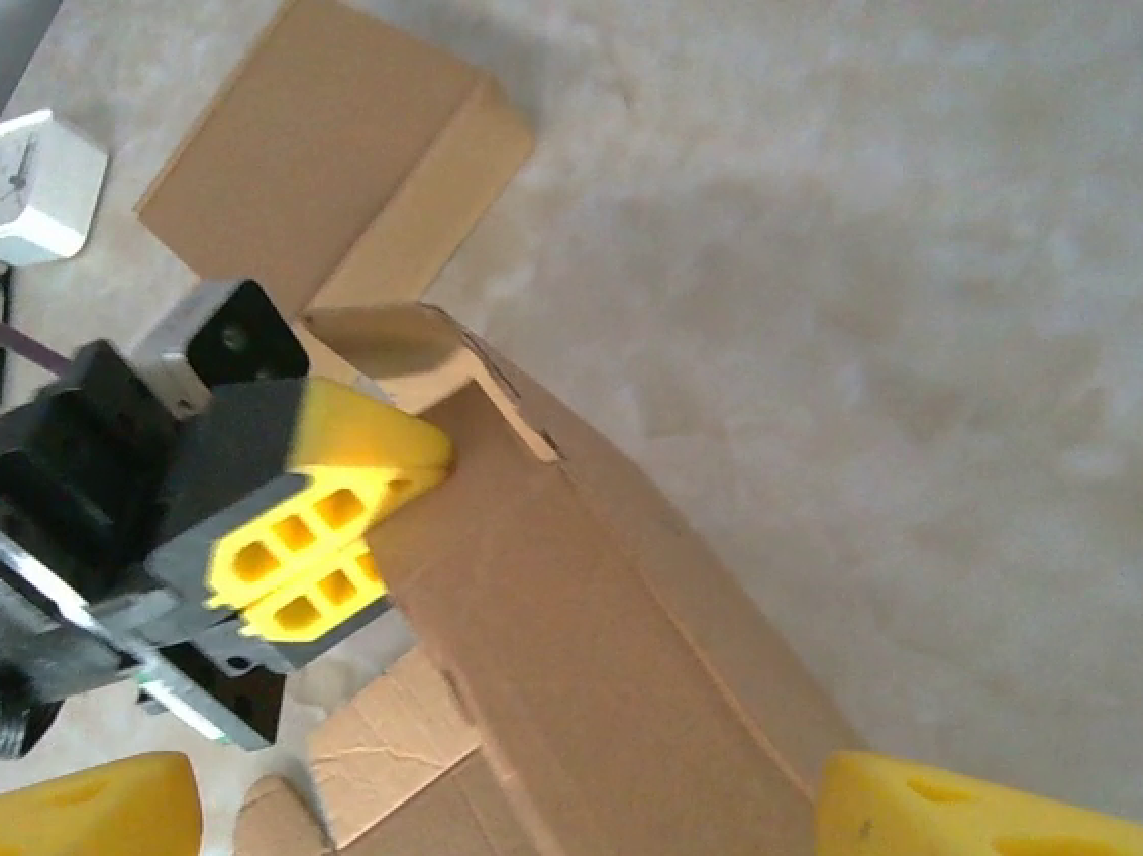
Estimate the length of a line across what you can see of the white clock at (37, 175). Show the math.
Actual span ≈ 10.1 cm
Endpoints: (9, 264), (56, 118)
Apparent span = √((56 − 9)² + (264 − 118)²) = 153 px
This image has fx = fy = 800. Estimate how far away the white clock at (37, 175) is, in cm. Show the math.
Distance from the camera = focal length × actual span / apparent span = 800 × 10.1 / 153 = 52.8 cm
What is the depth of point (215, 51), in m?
0.516
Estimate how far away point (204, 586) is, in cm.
17.8
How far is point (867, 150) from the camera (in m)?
0.315
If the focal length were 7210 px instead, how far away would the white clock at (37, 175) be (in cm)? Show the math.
Distance from the camera = focal length × actual span / apparent span = 7210 × 10.1 / 153 = 476.0 cm
